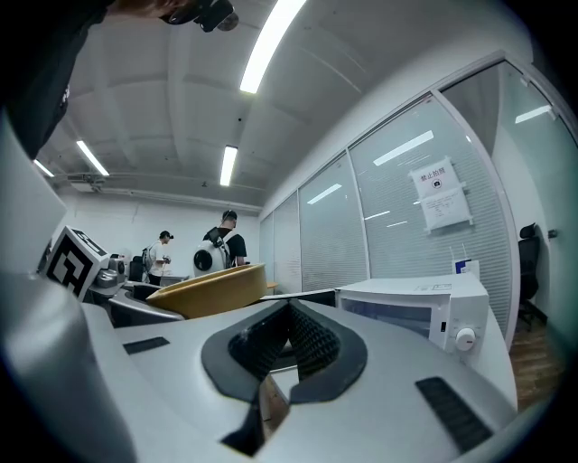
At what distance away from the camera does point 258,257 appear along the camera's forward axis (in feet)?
12.248

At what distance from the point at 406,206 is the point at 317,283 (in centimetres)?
124.8

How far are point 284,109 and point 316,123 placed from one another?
596 millimetres

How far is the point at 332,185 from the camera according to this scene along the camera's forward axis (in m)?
1.535

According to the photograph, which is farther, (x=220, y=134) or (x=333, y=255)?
(x=220, y=134)

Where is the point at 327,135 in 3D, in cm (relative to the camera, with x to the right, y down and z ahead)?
(53.7, -138.8, 165.3)

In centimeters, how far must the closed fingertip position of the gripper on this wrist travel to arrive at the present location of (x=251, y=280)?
7.9

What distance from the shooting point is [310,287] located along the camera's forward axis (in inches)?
67.65

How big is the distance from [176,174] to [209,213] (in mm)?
1588

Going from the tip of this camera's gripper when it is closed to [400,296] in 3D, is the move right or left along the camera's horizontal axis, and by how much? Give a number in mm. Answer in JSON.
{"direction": "right", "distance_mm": 266}

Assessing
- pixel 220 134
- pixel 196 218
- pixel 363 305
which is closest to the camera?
pixel 363 305

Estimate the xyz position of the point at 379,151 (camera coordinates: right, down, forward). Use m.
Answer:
(0.831, -0.754, 1.012)

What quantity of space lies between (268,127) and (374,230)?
8.339 ft

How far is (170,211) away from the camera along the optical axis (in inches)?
113.34

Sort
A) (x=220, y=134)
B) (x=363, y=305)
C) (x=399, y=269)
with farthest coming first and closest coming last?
(x=220, y=134) > (x=399, y=269) > (x=363, y=305)

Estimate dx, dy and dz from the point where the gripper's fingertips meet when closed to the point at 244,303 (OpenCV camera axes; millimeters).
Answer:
(-51, 37, 54)

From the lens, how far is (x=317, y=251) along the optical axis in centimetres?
166.9

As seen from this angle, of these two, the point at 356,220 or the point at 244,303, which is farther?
the point at 356,220

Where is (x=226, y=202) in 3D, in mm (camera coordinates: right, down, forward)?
(-1635, -815, 3316)

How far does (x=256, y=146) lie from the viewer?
8.641 feet

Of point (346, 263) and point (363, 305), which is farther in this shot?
point (346, 263)

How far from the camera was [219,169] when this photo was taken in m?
3.219

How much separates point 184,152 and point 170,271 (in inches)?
111.03

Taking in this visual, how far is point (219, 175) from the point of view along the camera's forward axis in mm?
3461

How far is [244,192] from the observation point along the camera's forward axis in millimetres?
3837

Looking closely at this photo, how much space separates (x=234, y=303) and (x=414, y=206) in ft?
3.875

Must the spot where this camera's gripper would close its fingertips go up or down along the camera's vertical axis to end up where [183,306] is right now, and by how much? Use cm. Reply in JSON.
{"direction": "down", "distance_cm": 2.3}
